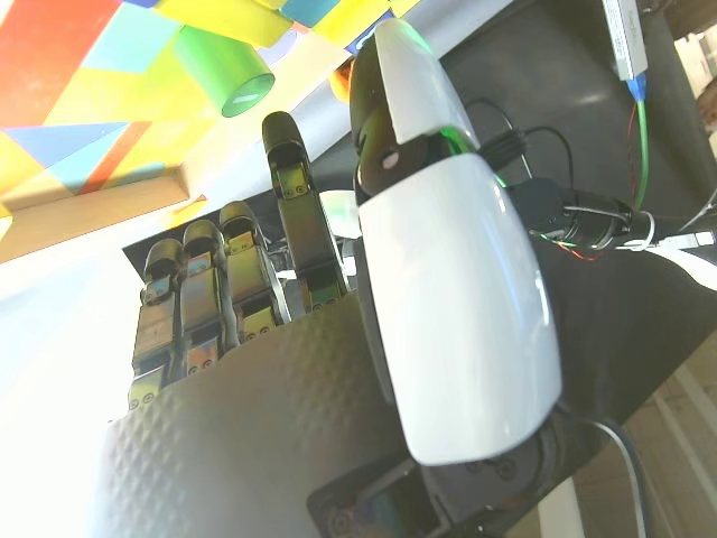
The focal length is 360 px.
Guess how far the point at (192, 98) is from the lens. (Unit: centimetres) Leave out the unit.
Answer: 16.1
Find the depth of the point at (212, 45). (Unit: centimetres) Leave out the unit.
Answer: 12.1
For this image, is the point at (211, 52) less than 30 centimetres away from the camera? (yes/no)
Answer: Yes.
